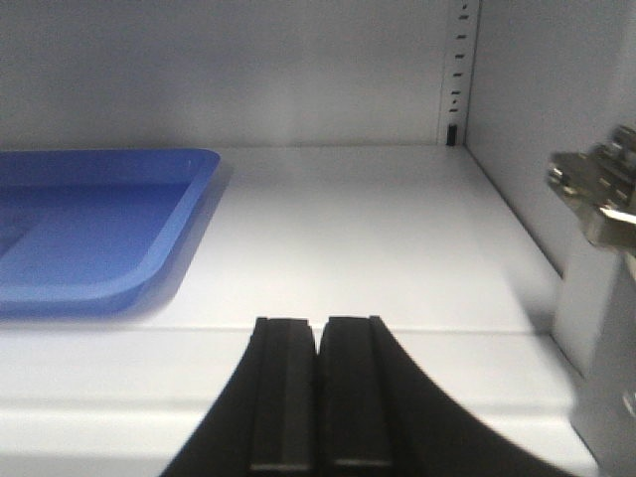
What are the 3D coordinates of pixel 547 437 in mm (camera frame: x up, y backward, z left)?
(-96, -222, -103)

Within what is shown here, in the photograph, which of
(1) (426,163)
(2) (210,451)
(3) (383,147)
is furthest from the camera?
(3) (383,147)

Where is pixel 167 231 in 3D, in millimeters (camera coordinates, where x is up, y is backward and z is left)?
(-5, -343, 105)

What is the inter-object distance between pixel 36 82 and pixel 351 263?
0.48 m

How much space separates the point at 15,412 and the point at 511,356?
0.26 m

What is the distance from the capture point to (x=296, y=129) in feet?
2.01

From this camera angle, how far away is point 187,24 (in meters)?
0.56

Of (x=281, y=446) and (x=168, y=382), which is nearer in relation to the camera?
(x=281, y=446)

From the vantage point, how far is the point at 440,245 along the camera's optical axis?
375mm

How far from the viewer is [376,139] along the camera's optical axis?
0.61 m

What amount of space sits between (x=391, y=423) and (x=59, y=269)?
34.0 cm

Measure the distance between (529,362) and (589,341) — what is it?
0.110 ft

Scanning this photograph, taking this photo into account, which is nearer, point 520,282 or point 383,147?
point 520,282

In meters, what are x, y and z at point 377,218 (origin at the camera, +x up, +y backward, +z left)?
(0.004, -0.423, -0.052)

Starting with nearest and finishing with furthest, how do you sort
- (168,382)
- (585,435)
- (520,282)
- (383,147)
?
1. (585,435)
2. (168,382)
3. (520,282)
4. (383,147)

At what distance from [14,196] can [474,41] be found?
497 mm

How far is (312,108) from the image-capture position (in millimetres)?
600

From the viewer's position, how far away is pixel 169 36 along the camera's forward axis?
1.870ft

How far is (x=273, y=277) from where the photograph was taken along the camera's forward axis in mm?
345

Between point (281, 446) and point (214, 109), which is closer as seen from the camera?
point (281, 446)

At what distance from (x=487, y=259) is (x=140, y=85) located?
1.490ft

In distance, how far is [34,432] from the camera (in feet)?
0.78

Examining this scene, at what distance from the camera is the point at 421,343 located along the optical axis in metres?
0.28
